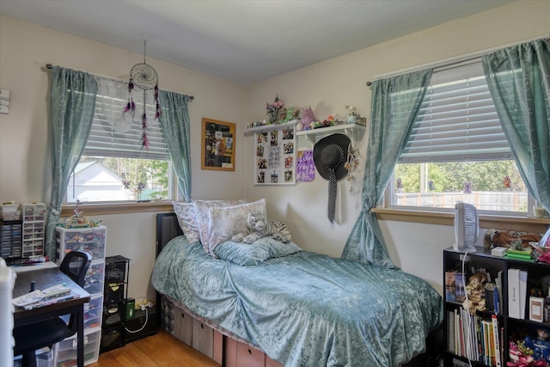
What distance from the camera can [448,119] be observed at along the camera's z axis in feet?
7.74

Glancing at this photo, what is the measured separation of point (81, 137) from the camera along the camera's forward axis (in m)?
2.61

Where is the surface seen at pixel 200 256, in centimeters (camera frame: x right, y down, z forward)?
(-64, 62, 268)

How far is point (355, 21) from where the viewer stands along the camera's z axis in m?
2.35

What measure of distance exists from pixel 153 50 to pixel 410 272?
2.97m

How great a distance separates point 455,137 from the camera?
2.32 m

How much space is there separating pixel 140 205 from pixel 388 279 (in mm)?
2270

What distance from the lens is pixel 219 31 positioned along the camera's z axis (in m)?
2.54

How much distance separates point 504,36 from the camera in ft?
6.95

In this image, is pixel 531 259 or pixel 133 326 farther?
pixel 133 326

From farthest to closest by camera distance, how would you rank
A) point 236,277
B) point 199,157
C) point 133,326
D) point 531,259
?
point 199,157 > point 133,326 > point 236,277 > point 531,259

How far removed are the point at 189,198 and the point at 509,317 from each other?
8.99 feet

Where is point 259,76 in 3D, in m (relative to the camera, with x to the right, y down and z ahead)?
(-0.17, -1.24, 3.60)

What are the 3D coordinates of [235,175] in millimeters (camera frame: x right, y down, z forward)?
(-490, -95, 3840)

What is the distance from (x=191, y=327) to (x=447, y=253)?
2.07 metres

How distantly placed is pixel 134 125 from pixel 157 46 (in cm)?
76

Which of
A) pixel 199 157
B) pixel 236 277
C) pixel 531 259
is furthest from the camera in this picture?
pixel 199 157

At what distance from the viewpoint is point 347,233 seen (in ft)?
9.50

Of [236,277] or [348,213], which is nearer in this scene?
[236,277]

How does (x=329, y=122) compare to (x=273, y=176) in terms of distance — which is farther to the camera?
(x=273, y=176)

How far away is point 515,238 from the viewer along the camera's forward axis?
1.97m

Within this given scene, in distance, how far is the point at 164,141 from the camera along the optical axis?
319 cm

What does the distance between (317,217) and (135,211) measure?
1769 mm
